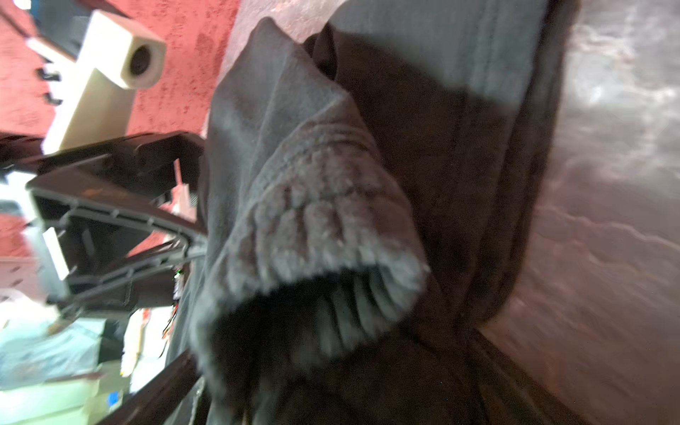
### Would you say point (600, 227) sits under 20 cm away from the camera?
yes

### How far do you reckon point (600, 227) is from point (441, 239)?
~4.6 cm

### Work out how far point (66, 66) is from the camera's viewpoint.
~13.2 cm

### Do you think point (441, 239) or point (63, 83) is closer to the camera?
point (441, 239)

### Check: point (564, 43) nearer than 16 cm to camera?
yes

